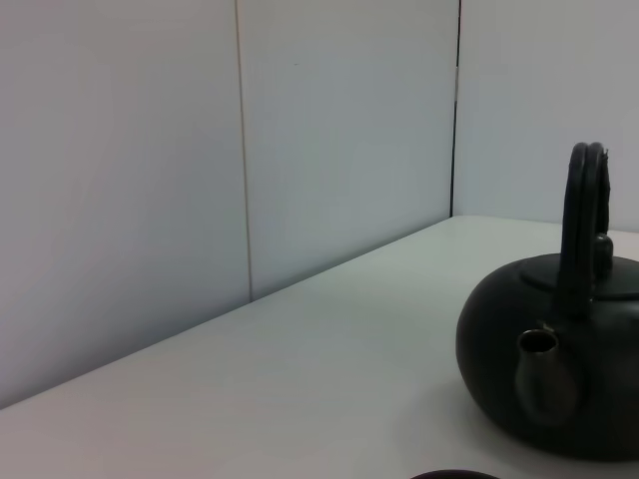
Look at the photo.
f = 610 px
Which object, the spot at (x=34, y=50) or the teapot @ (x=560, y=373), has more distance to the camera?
The spot at (x=34, y=50).
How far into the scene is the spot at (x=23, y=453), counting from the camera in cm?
33.9 centimetres.
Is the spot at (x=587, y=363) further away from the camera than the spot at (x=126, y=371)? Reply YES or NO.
NO.
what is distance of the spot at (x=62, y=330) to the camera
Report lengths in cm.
43.0 centimetres.
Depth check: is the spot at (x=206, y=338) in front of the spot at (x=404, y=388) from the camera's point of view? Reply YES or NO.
NO.
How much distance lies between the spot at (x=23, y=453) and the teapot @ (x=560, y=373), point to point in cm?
28.2 centimetres.
